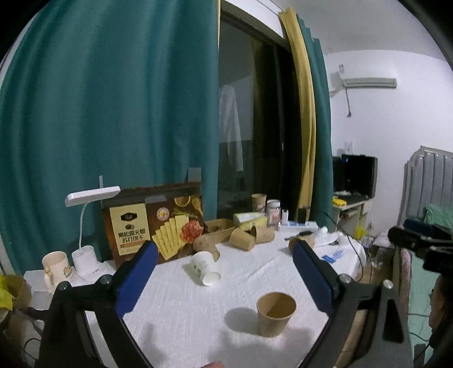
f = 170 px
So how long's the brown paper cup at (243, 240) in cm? 9.5
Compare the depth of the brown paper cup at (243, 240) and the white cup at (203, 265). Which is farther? brown paper cup
